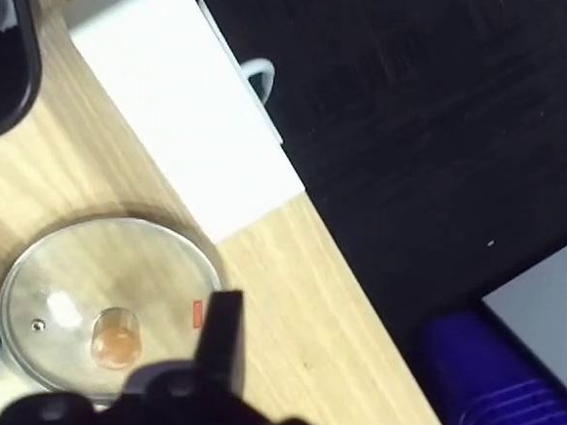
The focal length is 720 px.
[request] Compute the depth of the white power strip at (183, 92) in camera coordinates.
A: 17.9 inches
B: 35.9 inches
C: 8.9 inches
D: 71.9 inches
[reply] A
[request] Farther one, the point at (238, 32) or the point at (84, 227)?
A: the point at (238, 32)
B: the point at (84, 227)
[reply] A
[request] Now find how far the point at (135, 186) is from the white power strip at (183, 92).
A: 2.4 inches
B: 4.3 inches
[reply] B
[request] Which one is more in the foreground, the point at (155, 207) or the point at (444, 359)?
A: the point at (155, 207)
B: the point at (444, 359)
[reply] A
[request] the point at (135, 186) further than 40 inches from cam
A: Yes
B: No
[reply] B
[request] For this image, determine the depth of the point at (397, 158).
A: 37.2 inches
B: 52.9 inches
C: 26.1 inches
[reply] B
[request] Would the point at (327, 129) be more than 100 inches from the camera in this shot?
A: Yes
B: No
[reply] B
[request] How distant is the point at (155, 207) from the point at (444, 359)?
A: 11.6 inches
B: 37.3 inches
C: 20.8 inches
[reply] B
